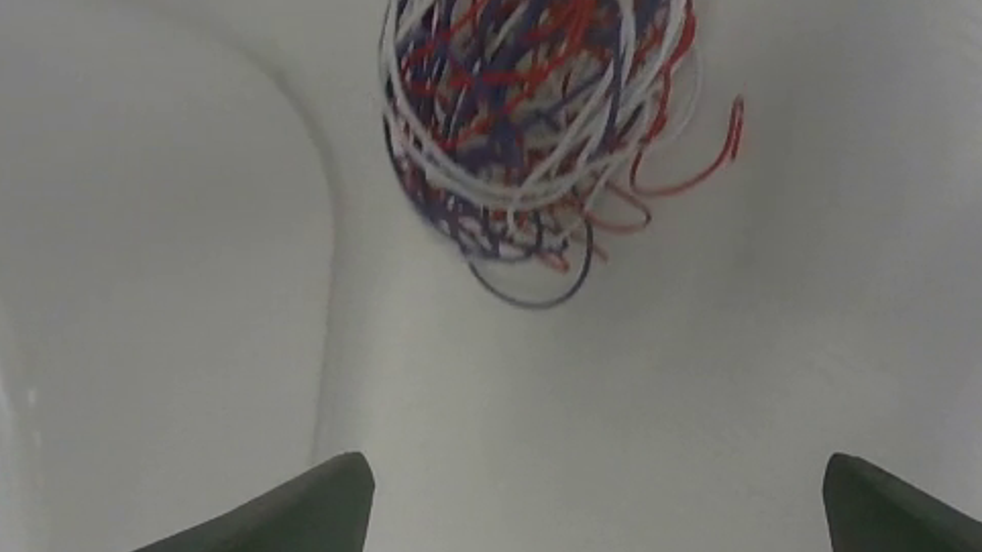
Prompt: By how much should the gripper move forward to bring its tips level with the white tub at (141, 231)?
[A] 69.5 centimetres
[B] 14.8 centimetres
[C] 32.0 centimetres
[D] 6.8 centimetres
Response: [D] 6.8 centimetres

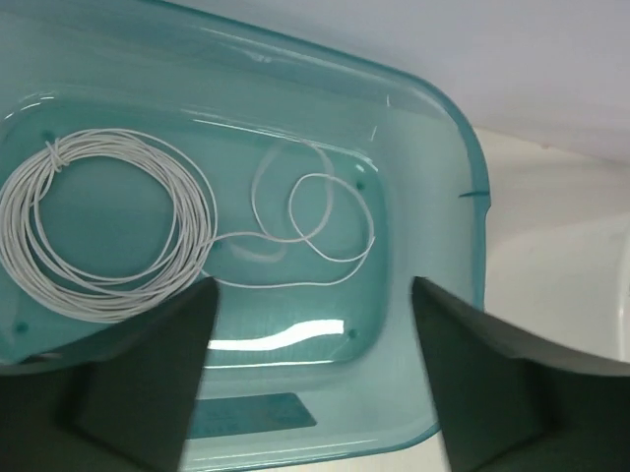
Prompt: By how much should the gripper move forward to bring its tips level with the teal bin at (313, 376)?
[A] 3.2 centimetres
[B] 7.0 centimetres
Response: [A] 3.2 centimetres

